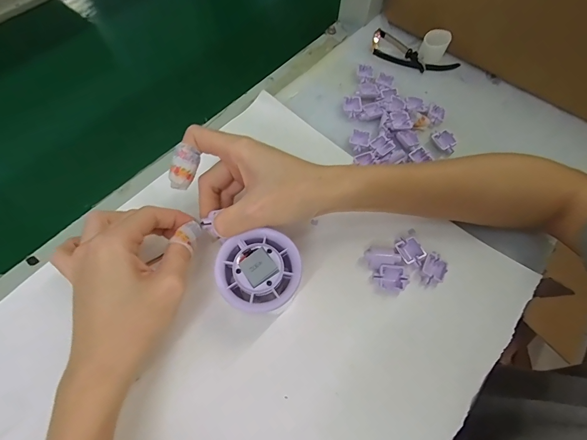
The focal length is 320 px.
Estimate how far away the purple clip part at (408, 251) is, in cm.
27.7
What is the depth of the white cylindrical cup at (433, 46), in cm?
38.0
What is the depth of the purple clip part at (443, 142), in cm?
33.1
